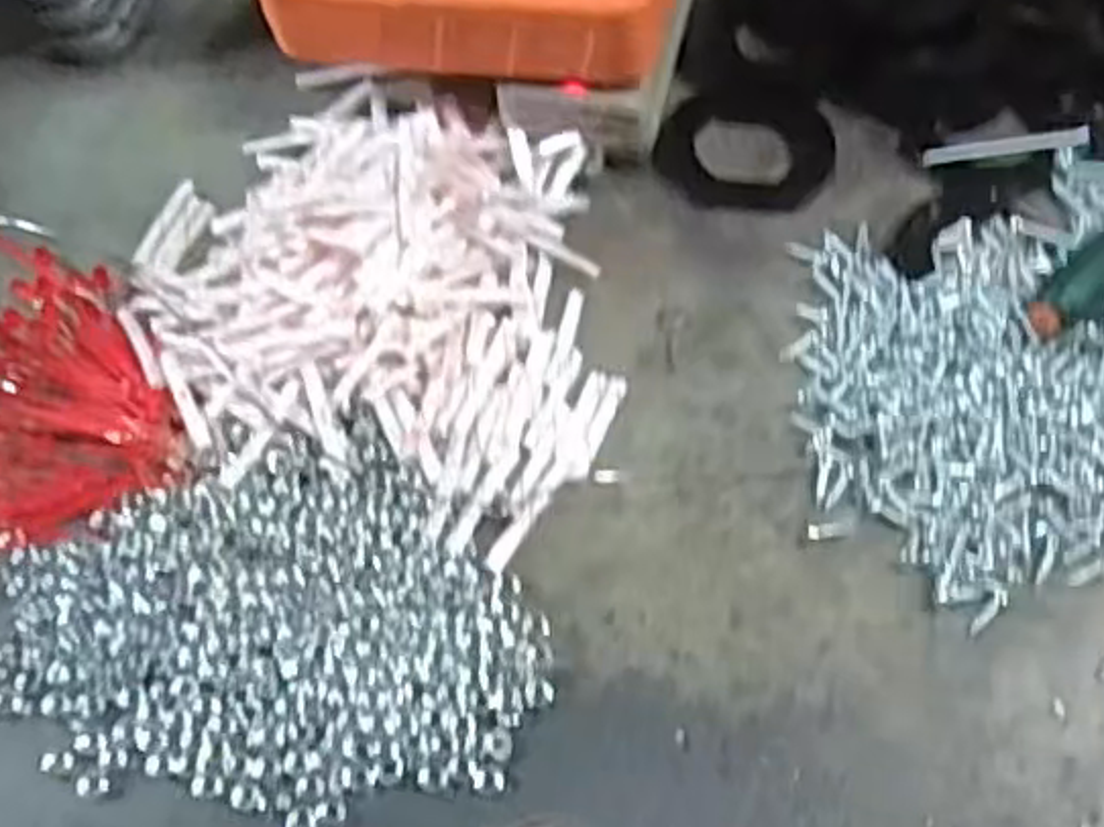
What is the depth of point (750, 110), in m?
0.406
